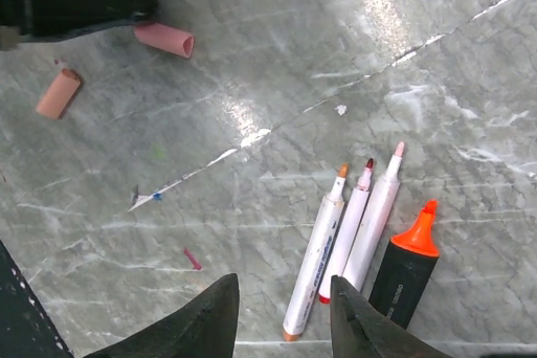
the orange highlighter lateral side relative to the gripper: right
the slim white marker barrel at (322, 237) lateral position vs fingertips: right by 19 mm
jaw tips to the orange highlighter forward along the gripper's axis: 50 mm
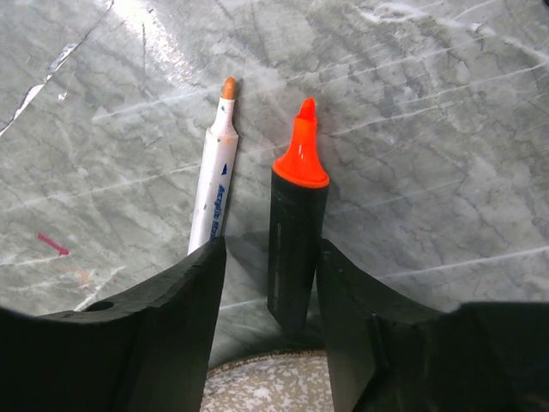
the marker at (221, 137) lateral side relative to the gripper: left
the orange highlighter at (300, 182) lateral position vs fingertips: right by 12 mm
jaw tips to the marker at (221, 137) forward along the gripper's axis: 18 mm
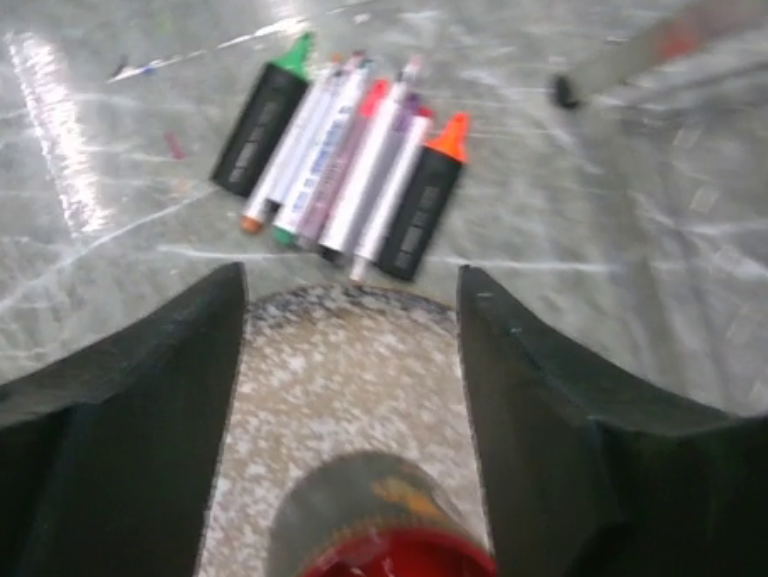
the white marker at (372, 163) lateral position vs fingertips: right by 4 mm
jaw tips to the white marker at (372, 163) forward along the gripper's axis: 169 mm
